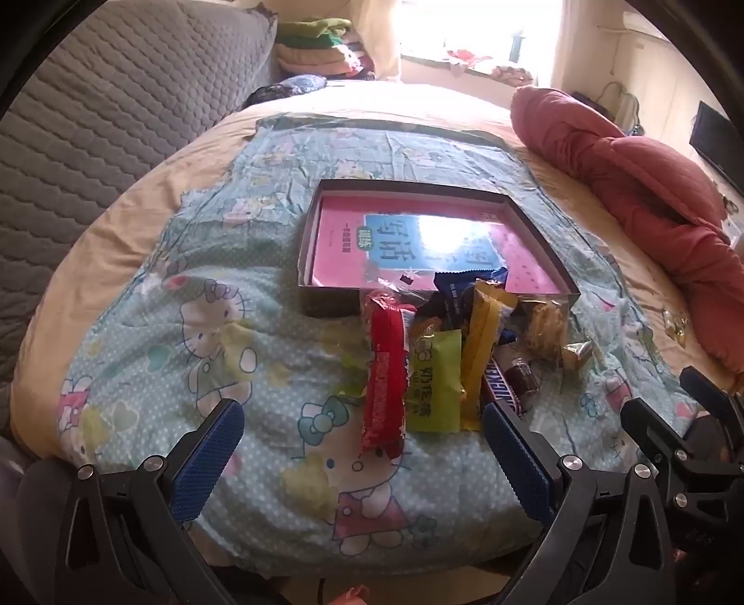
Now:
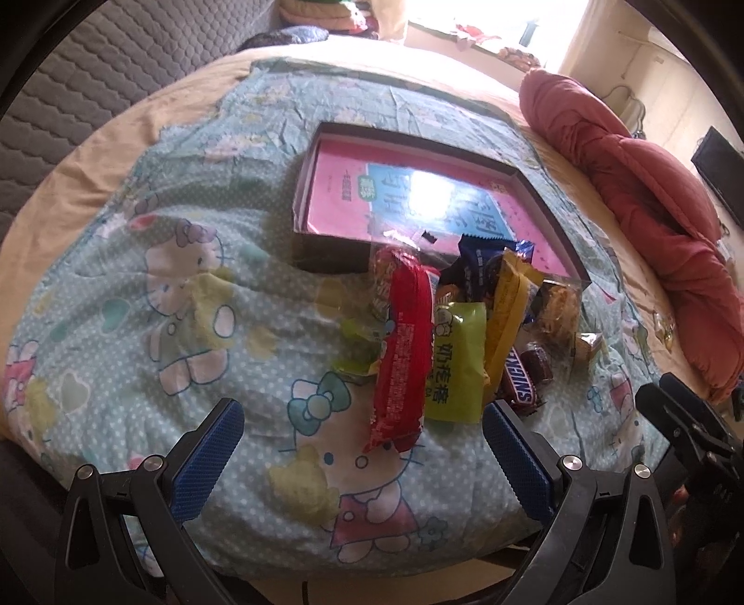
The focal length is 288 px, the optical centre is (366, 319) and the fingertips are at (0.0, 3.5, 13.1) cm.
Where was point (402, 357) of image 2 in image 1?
[381, 379]
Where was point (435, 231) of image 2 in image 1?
[422, 271]
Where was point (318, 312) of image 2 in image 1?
[322, 349]
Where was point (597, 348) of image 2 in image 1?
[586, 356]
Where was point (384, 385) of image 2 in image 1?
[370, 402]
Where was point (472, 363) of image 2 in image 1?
[449, 382]
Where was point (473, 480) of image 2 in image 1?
[458, 483]
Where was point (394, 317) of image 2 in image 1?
[374, 348]
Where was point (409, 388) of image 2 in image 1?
[388, 403]
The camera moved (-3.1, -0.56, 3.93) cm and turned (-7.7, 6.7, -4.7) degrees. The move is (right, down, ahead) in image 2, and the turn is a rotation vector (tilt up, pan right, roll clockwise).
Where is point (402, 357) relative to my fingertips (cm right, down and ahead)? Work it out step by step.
Same point in image 1: (381, 379)
Lens distortion: small
Corrected for the turn = (381, 379) rotated by (7.7, -6.7, 4.7) degrees = (344, 339)
Parallax in x = 344 − 402 = -58 px
Pixels from centre = 344 − 366 = -22 px
Depth = (focal length × move right − pixels from centre × move ahead) ÷ parallax = (288 × (-3.1) − (-22) × 3.93) ÷ (-58) = (-892.8 − (-86.46)) ÷ (-58) = -806.34 ÷ (-58) = 13.9 cm
Right of the camera = (x − centre x) × depth ÷ focal length = (402 − 366) × 13.9 ÷ 288 = 1.7 cm
Down from the camera = (y − centre y) × depth ÷ focal length = (357 − 319) × 13.9 ÷ 288 = 1.8 cm
From the fingertips = (right, down, depth) − fingertips = (1.7, 1.8, 13.9) − (0.0, 3.5, 13.1) = (1.7, -1.7, 0.8) cm
Between the fingers? maybe
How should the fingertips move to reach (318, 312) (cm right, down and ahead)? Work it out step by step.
Same point in image 1: (322, 349)
Lens distortion: small
Corrected for the turn = (322, 349) rotated by (7.7, -6.7, 4.7) degrees = (286, 305)
Parallax in x = 286 − 318 = -32 px
Pixels from centre = 286 − 366 = -80 px
Depth = (focal length × move right − pixels from centre × move ahead) ÷ parallax = (288 × (-3.1) − (-80) × 3.93) ÷ (-32) = (-892.8 − (-314.4)) ÷ (-32) = -578.4 ÷ (-32) = 18.1 cm
Right of the camera = (x − centre x) × depth ÷ focal length = (318 − 366) × 18.1 ÷ 288 = -3.0 cm
Down from the camera = (y − centre y) × depth ÷ focal length = (312 − 319) × 18.1 ÷ 288 = -0.4 cm
From the fingertips = (right, down, depth) − fingertips = (-3.0, -0.4, 18.1) − (0.0, 3.5, 13.1) = (-3.0, -3.9, 5.0) cm
Between the fingers? no
